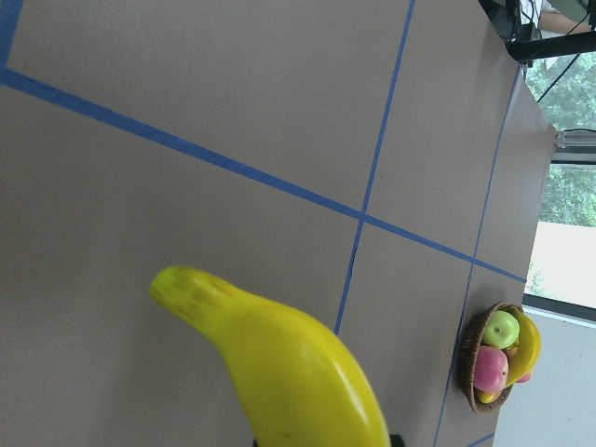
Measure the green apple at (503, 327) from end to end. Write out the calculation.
Actual size ~ 7.2 cm
Opposite edges: (494, 346), (510, 314)
Size in pixels = sqrt((510 - 494)**2 + (346 - 314)**2) = 36 px
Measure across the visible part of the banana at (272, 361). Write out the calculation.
Actual size ~ 3.6 cm
Opposite edges: (235, 388), (323, 325)
Size in pixels = sqrt((323 - 235)**2 + (388 - 325)**2) = 108 px
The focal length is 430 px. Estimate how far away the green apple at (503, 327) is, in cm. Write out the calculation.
Distance = focal length * actual size / size in pixels = 430 * 7.2 / 36 = 86.0 cm
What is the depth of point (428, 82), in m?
0.61
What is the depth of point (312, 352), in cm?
13.3
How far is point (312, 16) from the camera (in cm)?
42.4
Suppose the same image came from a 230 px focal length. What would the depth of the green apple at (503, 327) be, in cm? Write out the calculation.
Distance = focal length * actual size / size in pixels = 230 * 7.2 / 36 = 46.0 cm
